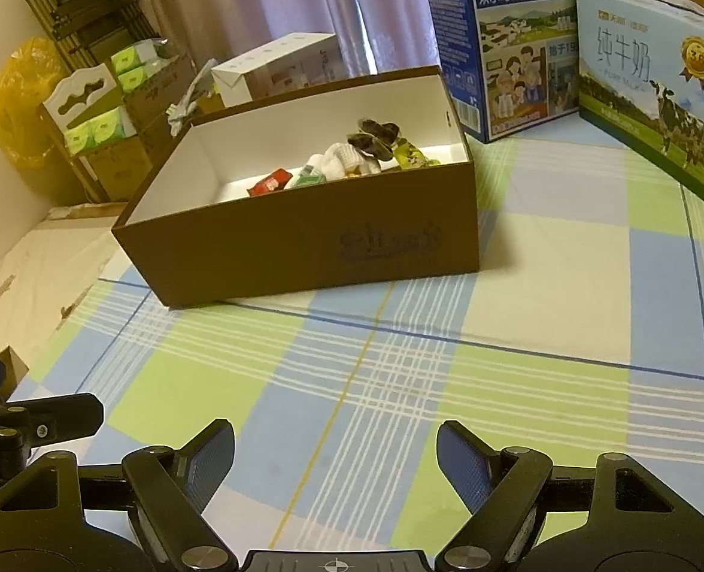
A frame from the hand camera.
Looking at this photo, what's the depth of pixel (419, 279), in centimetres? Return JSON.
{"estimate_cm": 41.6}
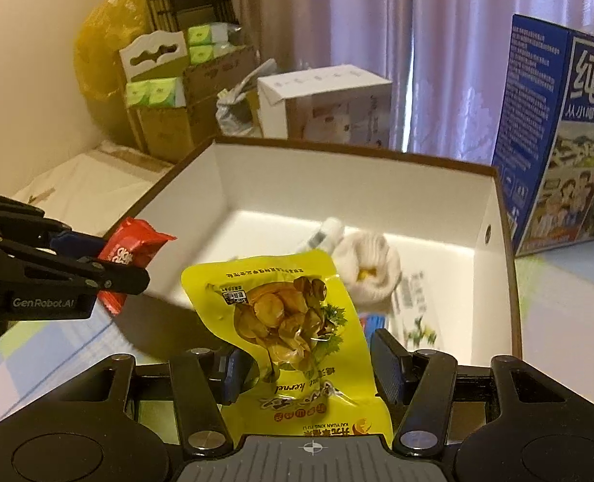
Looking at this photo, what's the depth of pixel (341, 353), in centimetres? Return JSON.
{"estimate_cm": 13.3}
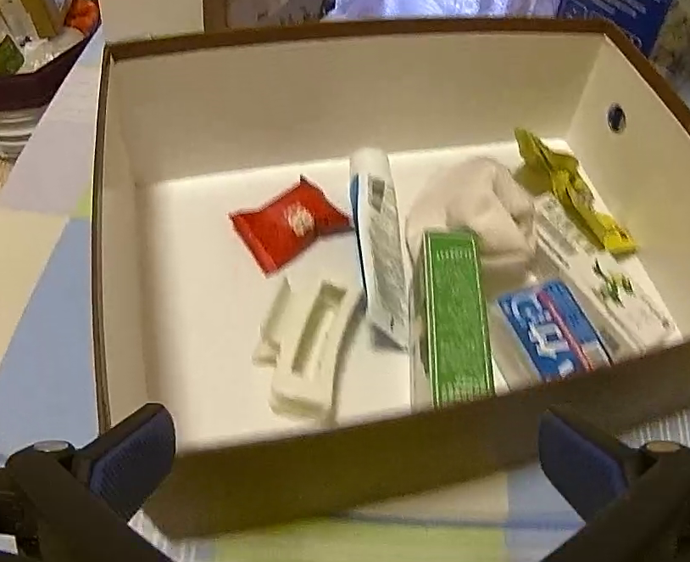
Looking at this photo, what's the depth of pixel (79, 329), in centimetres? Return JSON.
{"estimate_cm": 34.9}
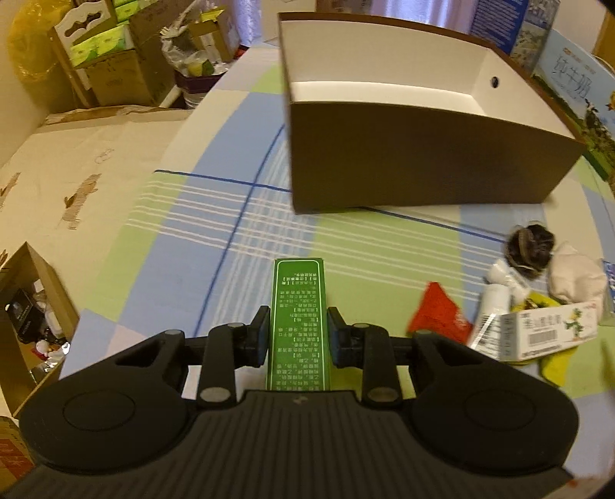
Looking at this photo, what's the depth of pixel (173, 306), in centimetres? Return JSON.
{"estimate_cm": 21.8}
